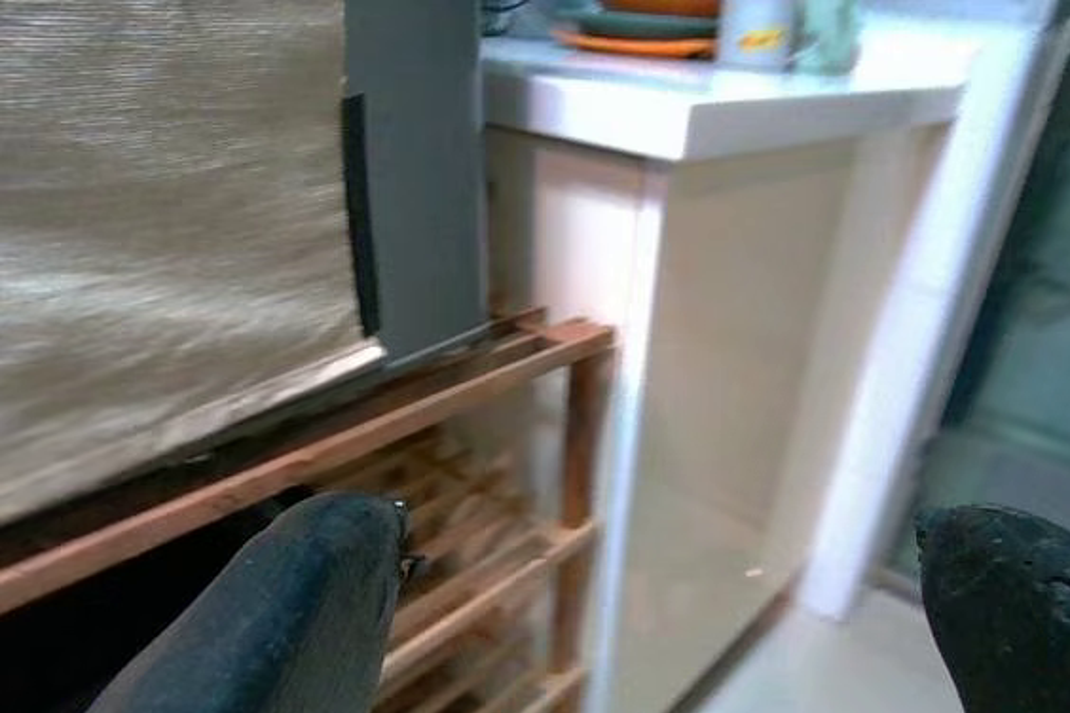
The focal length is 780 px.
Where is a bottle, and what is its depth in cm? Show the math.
Position in the image: (756, 33)
Endpoints: (719, 35), (793, 35)
Apparent size = 793 - 719 = 74 px
Physical size ≈ 8.0 cm
Depth = focal length × physical size / apparent size = 780 × 8.0 / 74 = 84.3 cm
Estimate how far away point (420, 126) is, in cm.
40.0
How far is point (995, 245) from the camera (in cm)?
98.1
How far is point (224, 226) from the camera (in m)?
0.33
